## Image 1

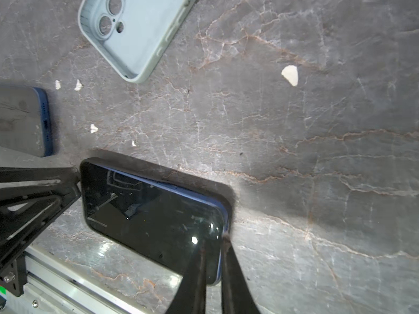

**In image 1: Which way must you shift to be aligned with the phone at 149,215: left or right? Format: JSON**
{"value": "left"}

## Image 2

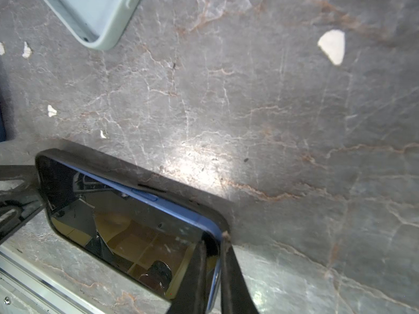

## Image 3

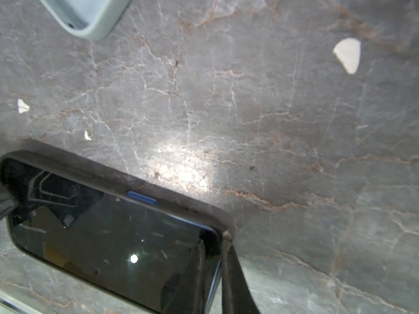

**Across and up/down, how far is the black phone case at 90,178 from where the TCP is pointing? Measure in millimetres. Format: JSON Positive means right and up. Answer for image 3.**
{"right_mm": -72, "up_mm": 23}

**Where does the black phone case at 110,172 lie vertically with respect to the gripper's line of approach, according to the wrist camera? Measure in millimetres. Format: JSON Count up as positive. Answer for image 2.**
{"up_mm": 17}

